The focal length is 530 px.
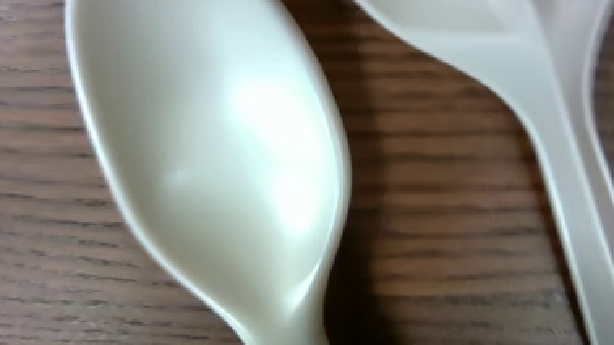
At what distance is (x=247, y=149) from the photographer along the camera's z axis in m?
0.08

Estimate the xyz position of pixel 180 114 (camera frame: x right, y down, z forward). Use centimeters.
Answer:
(-1.8, -0.8, 7.7)

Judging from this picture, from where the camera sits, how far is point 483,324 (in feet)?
0.28

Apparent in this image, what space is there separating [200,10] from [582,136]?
55 millimetres

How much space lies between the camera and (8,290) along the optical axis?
9.5 centimetres

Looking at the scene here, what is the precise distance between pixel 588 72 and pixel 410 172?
0.090ft

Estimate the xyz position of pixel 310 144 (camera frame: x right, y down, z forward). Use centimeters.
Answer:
(0.1, -0.4, 7.5)

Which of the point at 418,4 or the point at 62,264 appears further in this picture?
the point at 62,264

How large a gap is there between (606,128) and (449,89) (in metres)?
0.02

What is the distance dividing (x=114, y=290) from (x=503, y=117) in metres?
0.07

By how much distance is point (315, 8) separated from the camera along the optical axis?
0.07m

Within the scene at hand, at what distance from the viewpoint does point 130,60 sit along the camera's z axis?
0.07 meters

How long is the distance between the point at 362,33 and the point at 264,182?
0.99 inches

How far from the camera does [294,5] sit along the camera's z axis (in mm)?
71

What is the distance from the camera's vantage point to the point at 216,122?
0.251ft

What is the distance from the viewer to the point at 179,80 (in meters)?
0.07

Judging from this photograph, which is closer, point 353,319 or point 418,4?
point 418,4

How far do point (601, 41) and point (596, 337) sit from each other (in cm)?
4.8

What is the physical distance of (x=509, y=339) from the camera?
0.09 metres

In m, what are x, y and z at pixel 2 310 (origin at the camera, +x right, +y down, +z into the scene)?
(-0.056, 0.025, 0.096)

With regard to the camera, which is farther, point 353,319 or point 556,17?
point 353,319
